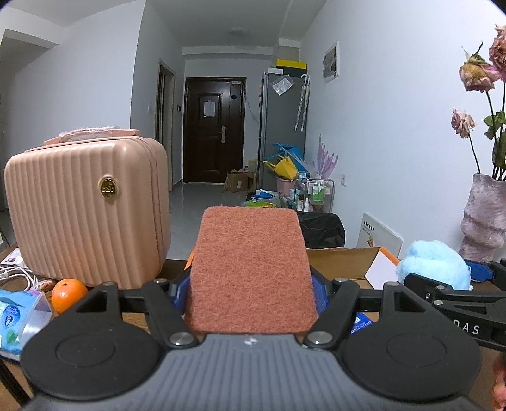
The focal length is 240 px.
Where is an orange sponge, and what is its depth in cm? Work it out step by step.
Position in the image: (250, 277)
Opposite edges: (191, 269), (309, 271)
Span in the image = sqrt((309 - 191)^2 + (271 - 269)^2) = 118 px
Physical span ≈ 6.5 cm
Distance = focal length * physical span / span in the image = 240 * 6.5 / 118 = 13.2 cm
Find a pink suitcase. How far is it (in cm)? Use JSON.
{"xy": [88, 204], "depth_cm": 26.4}
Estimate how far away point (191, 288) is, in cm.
11.5
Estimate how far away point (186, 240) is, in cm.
227.1
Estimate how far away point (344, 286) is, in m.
0.098
